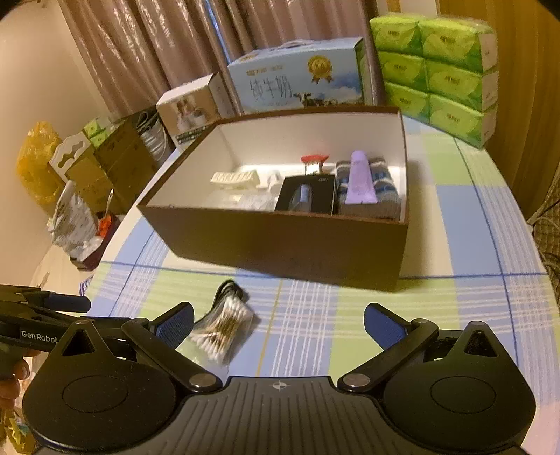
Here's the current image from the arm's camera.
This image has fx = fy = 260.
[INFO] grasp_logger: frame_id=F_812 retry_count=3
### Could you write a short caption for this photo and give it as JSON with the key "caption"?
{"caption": "A black gripper in front of an open box of odds and ends on a checked tablecloth"}

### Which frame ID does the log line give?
The frame ID in the log line is F_812.

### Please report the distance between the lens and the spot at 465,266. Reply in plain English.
The camera is separated from the spot at 465,266 by 269 mm.

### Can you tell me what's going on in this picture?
A black gripper reaches over a table with a checked cloth, where an open brown box holds assorted small items and stacked green packs and other boxes sit behind it.

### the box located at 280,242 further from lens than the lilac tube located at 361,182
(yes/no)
no

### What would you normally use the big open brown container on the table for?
Holding or storing things

